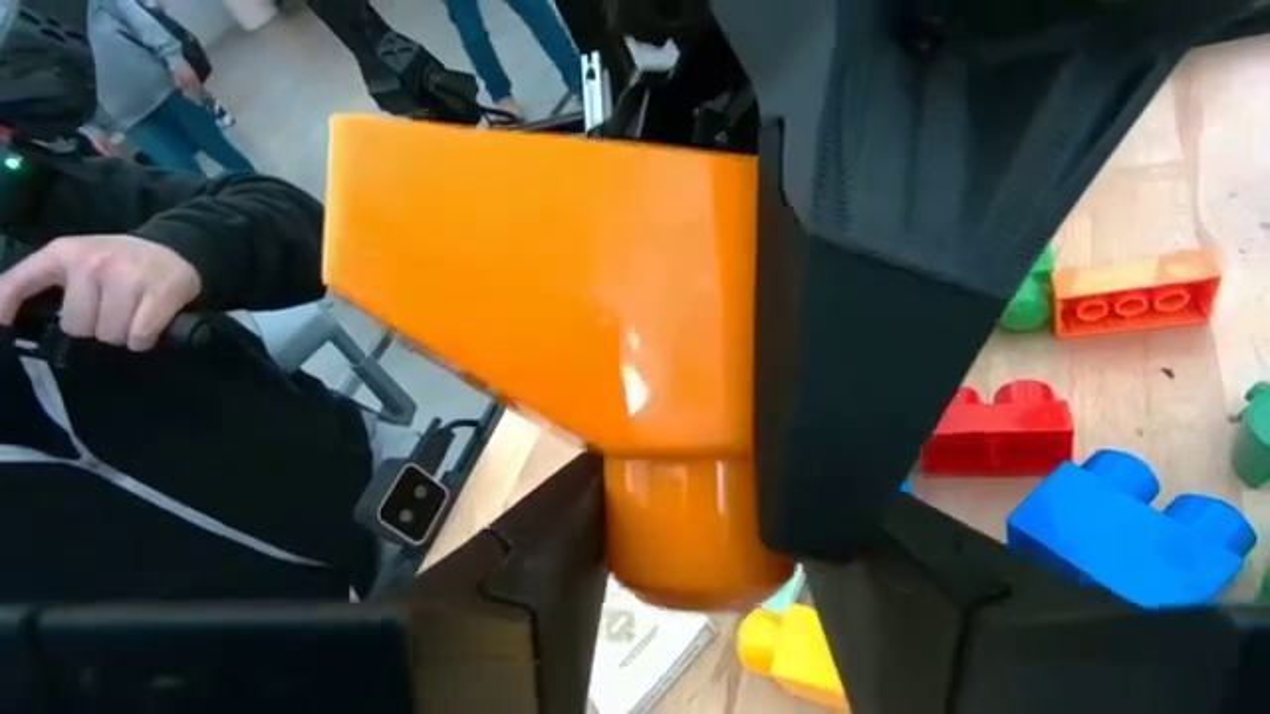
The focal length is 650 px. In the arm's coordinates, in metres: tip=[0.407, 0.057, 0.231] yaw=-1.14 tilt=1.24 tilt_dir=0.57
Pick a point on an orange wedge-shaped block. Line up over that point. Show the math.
Orange wedge-shaped block: at (544, 250)
Spot straight below the gripper: (700, 468)
Error right in the picture ≈ -0.005 m
Error up in the picture ≈ 0.002 m
Picture right, in the arm's axes = (cos(yaw), sin(yaw)) = (cos(-1.14), sin(-1.14)) = (0.418, -0.909)
Picture up, in the arm's axes = (-sin(yaw), cos(yaw)) = (0.909, 0.418)
Move = error right × picture right + error up × picture up = -0.005 × (0.418, -0.909) + 0.002 × (0.909, 0.418) = (0.000, 0.005) m
Goal = tip + move = (0.407, 0.057) + (0.000, 0.005) = (0.407, 0.062) m
Length of the move = √(0.000² + 0.005²) = 0.005 m
Already lined up (within 0.02 m)? 0.005 < 0.02, so yes
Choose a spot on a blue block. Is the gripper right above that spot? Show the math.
Blue block: at (1161, 556)
Spot straight below the gripper: (700, 468)
Error right in the picture ≈ 0.121 m
Error up in the picture ≈ 0.059 m, after correcting for the viewing angle (in raw pixels, the point is below the landing spot)
Picture right, in the arm's axes = (cos(yaw), sin(yaw)) = (cos(-1.14), sin(-1.14)) = (0.418, -0.909)
Picture up, in the arm's axes = (-sin(yaw), cos(yaw)) = (0.909, 0.418)
Move = error right × picture right + error up × picture up = 0.121 × (0.418, -0.909) + 0.059 × (0.909, 0.418) = (0.104, -0.085) m
Goal = tip + move = (0.407, 0.057) + (0.104, -0.085) = (0.511, -0.028) m
Length of the move = √(0.104² + (-0.085)²) = 0.134 m
Lined up (within 0.02 m)? 0.134 ≥ 0.02, so no
